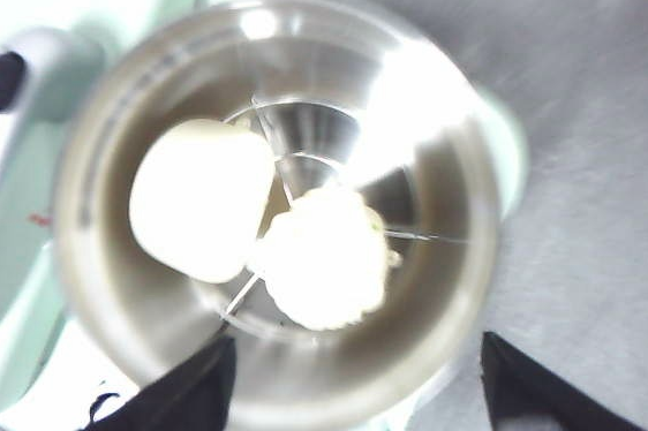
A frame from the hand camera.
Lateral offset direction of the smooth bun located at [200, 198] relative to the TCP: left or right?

It's left for the smooth bun located at [200, 198].

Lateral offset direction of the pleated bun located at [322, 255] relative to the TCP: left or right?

It's left for the pleated bun located at [322, 255].

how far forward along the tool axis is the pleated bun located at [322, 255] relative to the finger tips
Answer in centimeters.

Around 8.1 centimeters forward.

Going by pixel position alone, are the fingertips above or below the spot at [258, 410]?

In the shot, the fingertips are above the spot at [258, 410].

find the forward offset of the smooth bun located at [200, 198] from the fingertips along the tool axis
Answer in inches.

2.9 inches.

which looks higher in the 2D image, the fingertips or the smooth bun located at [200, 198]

The smooth bun located at [200, 198] is higher in the 2D image.

